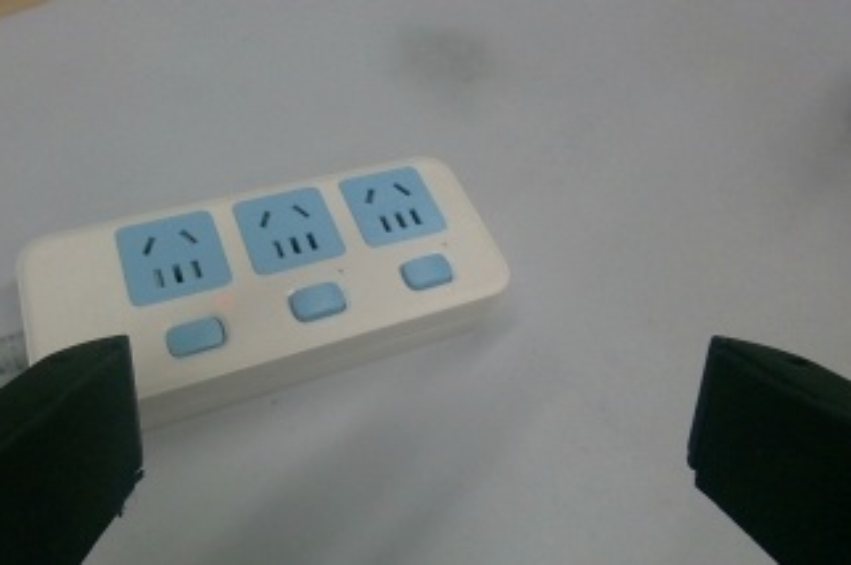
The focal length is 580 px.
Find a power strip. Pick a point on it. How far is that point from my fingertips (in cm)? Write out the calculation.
Where the fingertips would meet: at (411, 355), depth ~ 11.4 cm
Power strip: at (262, 286), depth ~ 19.7 cm
Forward = object depth - fingertip depth = 19.7 - 11.4 = 8.3 cm
Right of the fingertips ~ -4.4 cm
Down from the fingertips ~ -1.8 cm
Distance = sqrt(forward**2 + right**2 + down**2) = sqrt(8.3**2 + (-4.4)**2 + (-1.8)**2) = 9.6 cm
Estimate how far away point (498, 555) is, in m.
0.195
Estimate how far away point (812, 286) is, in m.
0.272
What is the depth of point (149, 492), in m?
0.191
